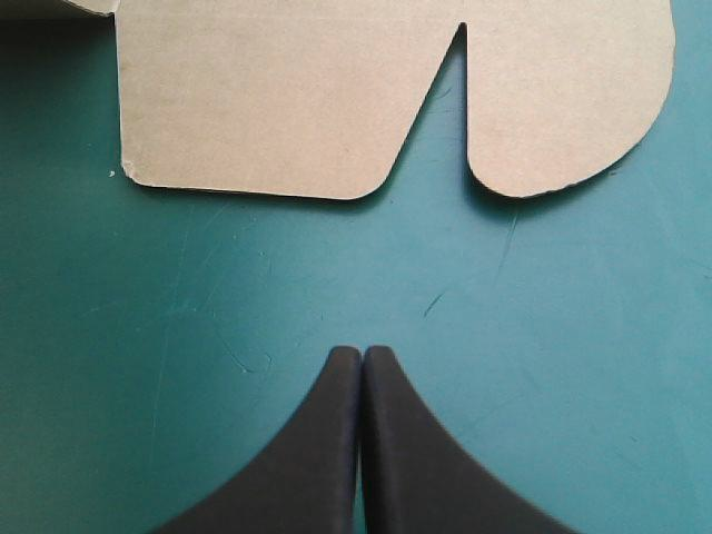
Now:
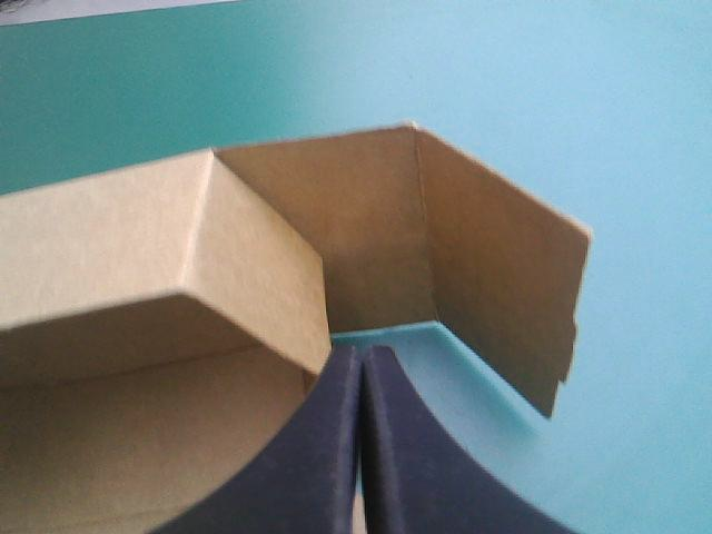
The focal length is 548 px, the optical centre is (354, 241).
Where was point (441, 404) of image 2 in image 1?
out of view
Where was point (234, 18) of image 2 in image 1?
out of view
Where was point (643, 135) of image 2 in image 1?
out of view
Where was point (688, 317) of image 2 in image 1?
out of view
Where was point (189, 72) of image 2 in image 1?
out of view
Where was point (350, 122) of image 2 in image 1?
out of view
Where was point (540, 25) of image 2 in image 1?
out of view
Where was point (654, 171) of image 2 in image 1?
out of view
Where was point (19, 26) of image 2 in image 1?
out of view
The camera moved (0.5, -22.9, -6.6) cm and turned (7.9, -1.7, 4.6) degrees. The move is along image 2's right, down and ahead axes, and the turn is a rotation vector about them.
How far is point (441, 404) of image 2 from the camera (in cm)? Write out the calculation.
Same point in image 1: out of view, so can't triangulate
Depth by eye ≈ 37.9 cm
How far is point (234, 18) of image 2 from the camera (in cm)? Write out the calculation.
Same point in image 1: out of view, so can't triangulate
Depth by eye ≈ 60.8 cm
